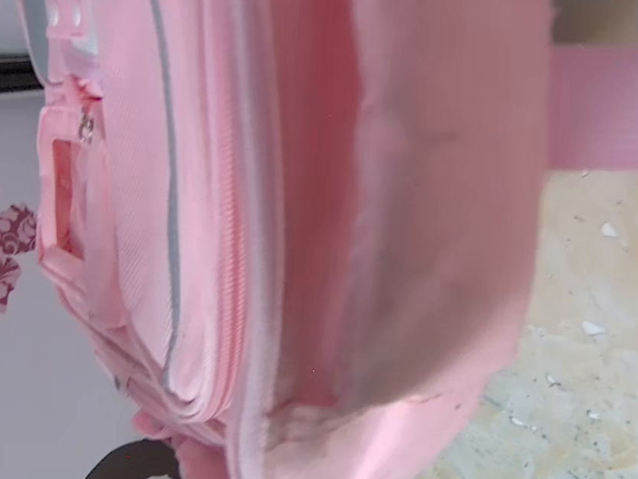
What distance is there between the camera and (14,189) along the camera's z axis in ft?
2.634

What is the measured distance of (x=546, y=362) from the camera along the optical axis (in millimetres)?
228

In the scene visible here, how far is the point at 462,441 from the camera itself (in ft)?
0.990

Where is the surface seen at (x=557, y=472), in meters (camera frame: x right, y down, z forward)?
(0.122, 0.113, 0.240)

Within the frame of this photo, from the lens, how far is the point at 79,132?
0.318m

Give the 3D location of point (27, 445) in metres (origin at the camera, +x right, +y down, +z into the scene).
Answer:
(-0.337, 0.236, 0.728)

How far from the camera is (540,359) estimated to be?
0.231m

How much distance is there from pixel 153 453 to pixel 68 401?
122mm

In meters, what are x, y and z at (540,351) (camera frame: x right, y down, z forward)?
(0.107, 0.051, 0.230)

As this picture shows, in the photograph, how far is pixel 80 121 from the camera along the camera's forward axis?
31.8cm

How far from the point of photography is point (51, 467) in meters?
0.729

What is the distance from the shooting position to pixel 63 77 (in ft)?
1.099

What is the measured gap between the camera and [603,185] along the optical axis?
0.180 metres
